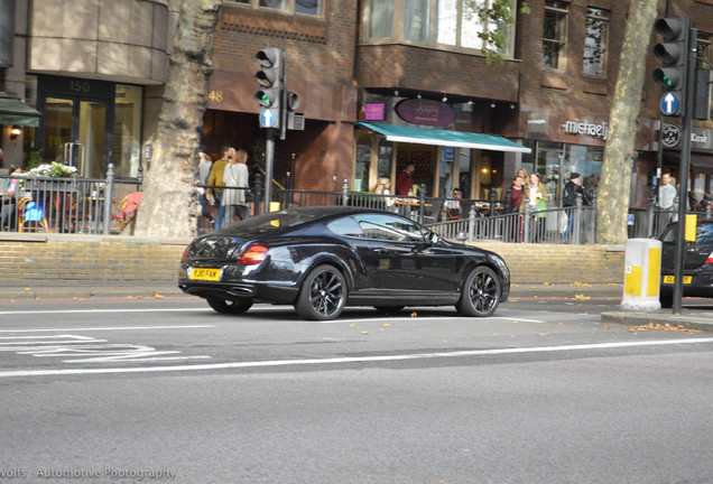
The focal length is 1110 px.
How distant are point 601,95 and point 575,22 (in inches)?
92.0

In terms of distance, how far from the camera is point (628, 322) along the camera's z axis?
548 inches

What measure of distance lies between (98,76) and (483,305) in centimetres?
1243

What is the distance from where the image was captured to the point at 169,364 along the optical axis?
8680mm

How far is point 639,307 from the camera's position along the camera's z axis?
48.8ft

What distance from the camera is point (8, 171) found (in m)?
20.7

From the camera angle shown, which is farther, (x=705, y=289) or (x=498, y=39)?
(x=498, y=39)

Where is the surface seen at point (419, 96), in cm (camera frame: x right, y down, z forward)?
(165, -378, 2891)

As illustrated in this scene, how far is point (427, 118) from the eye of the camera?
96.2 ft

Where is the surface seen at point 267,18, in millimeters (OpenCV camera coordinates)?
(-2096, -5261, 26094)

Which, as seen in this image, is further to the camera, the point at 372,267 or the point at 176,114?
the point at 176,114

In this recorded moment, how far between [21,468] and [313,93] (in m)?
22.3

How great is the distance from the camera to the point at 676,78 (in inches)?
527

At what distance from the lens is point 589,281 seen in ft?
77.5

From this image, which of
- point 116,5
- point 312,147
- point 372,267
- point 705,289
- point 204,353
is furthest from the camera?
point 312,147

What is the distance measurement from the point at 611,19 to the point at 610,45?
2.58ft

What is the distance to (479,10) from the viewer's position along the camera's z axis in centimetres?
2523

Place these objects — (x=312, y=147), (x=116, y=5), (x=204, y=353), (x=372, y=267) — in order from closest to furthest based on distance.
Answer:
(x=204, y=353) < (x=372, y=267) < (x=116, y=5) < (x=312, y=147)

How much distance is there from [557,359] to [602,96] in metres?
24.2

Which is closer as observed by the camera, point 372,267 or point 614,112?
point 372,267

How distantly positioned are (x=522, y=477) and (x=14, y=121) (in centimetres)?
1854

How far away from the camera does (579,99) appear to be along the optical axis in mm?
32375

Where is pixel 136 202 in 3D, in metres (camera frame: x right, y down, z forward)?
(-3.76, -0.68, 18.94)
